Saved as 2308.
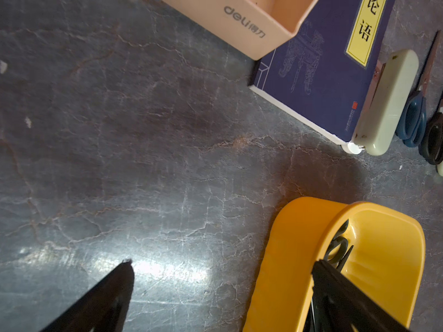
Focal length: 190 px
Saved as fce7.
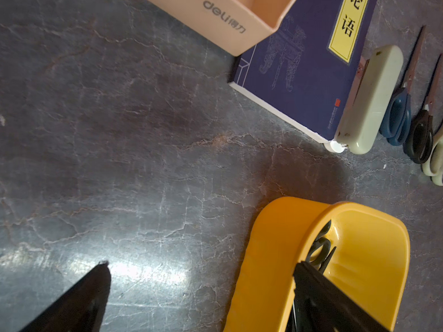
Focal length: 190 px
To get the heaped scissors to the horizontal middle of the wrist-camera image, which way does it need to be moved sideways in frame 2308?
left
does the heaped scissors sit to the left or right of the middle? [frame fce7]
right
